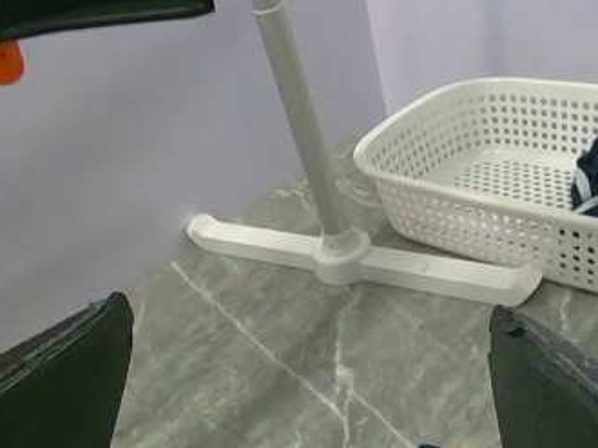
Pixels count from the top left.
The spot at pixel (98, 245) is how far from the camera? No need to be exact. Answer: about 28 inches
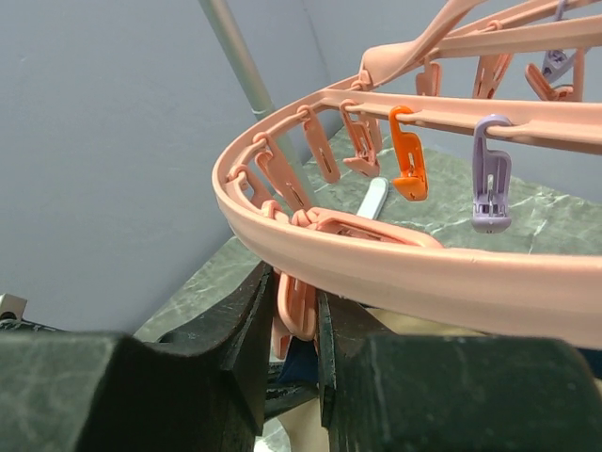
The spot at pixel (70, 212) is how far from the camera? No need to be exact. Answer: about 21 inches
